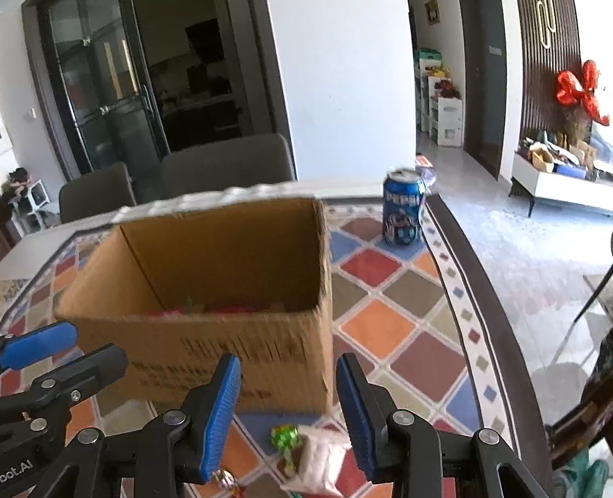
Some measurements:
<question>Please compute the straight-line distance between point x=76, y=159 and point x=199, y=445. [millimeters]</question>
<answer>That's roughly 2224 mm.</answer>
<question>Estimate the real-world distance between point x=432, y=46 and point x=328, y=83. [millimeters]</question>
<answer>They're about 3254 mm apart.</answer>
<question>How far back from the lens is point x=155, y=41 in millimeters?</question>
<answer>It's 2641 mm away.</answer>
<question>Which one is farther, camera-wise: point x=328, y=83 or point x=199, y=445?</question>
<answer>Point x=328, y=83 is farther.</answer>
